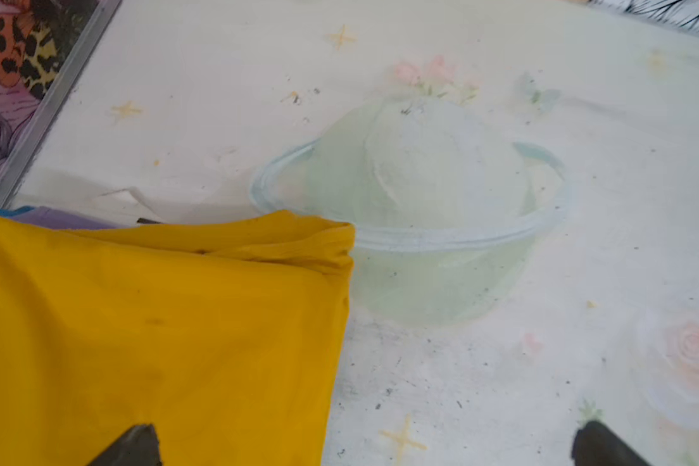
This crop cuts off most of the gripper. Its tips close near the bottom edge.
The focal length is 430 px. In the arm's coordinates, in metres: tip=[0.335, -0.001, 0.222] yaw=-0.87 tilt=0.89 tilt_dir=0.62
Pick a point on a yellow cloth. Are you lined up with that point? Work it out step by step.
Yellow cloth: pixel (68, 336)
Going straight down, the gripper lands at: (329, 427)
Gap right in the image ≈ -0.144 m
Gap up in the image ≈ 0.045 m
Image right, in the arm's axes = (cos(yaw), sin(yaw)) = (cos(-0.87), sin(-0.87)) = (0.645, -0.764)
Image up, in the arm's axes = (-sin(yaw), cos(yaw)) = (0.764, 0.645)
Move = gap right * image right + gap up * image up = -0.144 * (0.645, -0.764) + 0.045 * (0.764, 0.645) = (-0.058, 0.139) m
Goal = tip + move = (0.335, -0.001) + (-0.058, 0.139) = (0.277, 0.138) m
Length of the move = sqrt((-0.058)^2 + 0.139^2) = 0.151 m
Lined up (within 0.02 m)? 0.151 >= 0.02, so no
